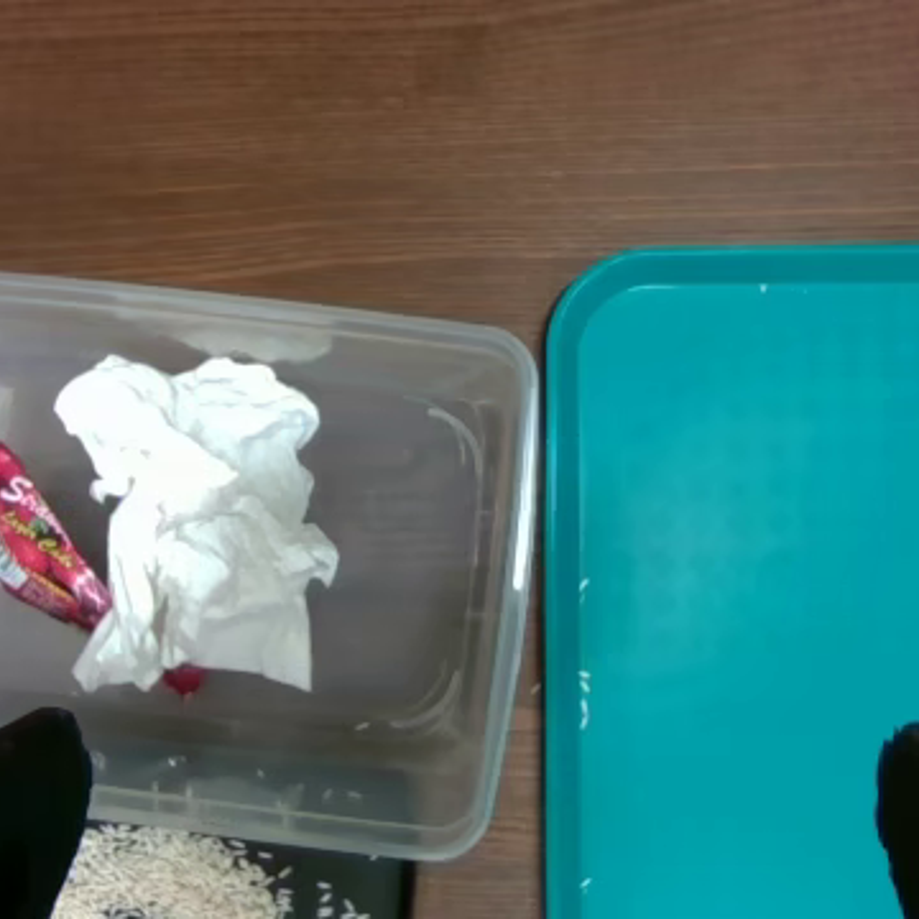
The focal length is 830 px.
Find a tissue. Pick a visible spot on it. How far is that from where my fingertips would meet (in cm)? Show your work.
Where the fingertips would meet: pixel (479, 755), depth ≈ 9.5 cm
Tissue: pixel (192, 435), depth ≈ 35.1 cm
Ahead = object depth - fingertip depth = 35.1 - 9.5 = 25.6 cm
Right of the fingertips ≈ -12.4 cm
Down from the fingertips ≈ -4.5 cm
Total distance = sqrt(ahead^2 + right^2 + down^2) = sqrt(25.6^2 + (-12.4)^2 + (-4.5)^2) = 28.8 cm
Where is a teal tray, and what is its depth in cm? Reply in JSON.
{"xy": [897, 527], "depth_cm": 38.0}
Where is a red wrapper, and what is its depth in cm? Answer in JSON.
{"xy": [11, 547], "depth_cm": 35.3}
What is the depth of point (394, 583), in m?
0.386
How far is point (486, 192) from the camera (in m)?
0.406
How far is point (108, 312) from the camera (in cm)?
31.6
